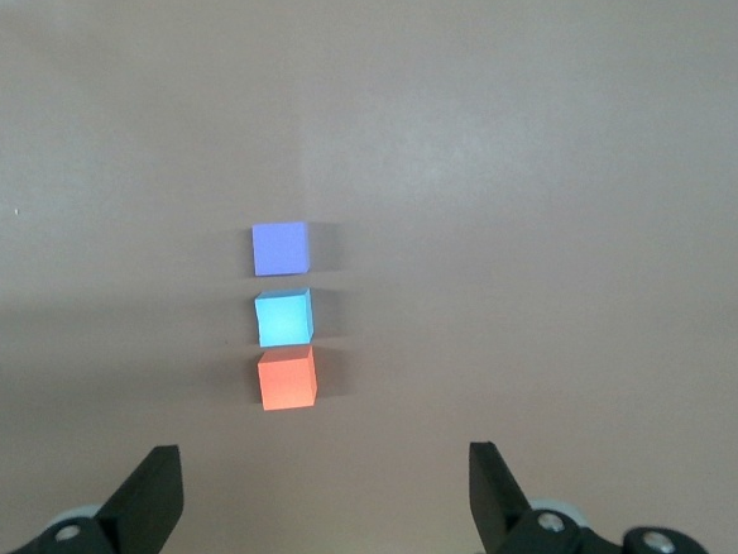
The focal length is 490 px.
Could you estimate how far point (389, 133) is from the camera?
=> roughly 0.618 m
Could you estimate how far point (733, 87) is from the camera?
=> roughly 0.620 m
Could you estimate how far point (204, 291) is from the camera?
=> roughly 0.641 m
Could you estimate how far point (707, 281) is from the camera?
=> roughly 0.655 m
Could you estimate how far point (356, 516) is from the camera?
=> roughly 0.691 m
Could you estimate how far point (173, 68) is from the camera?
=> roughly 0.600 m
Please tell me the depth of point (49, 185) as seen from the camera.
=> roughly 0.616 m
